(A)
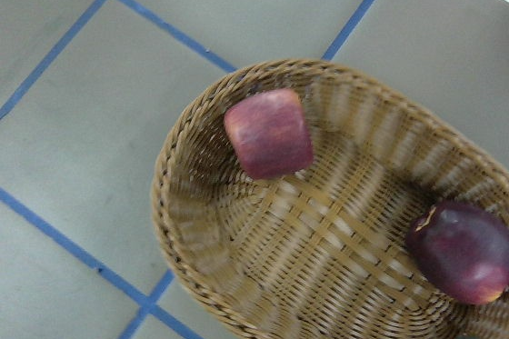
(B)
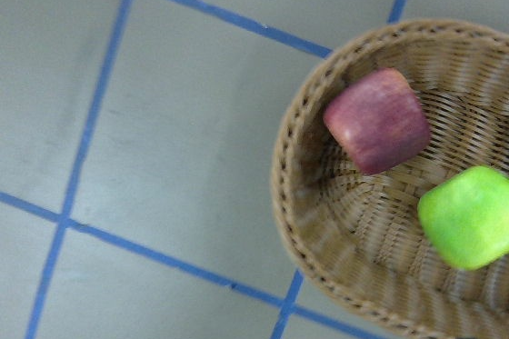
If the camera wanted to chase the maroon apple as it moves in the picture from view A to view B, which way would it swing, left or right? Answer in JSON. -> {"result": "right"}
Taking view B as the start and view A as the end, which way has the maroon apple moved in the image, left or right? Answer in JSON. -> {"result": "left"}
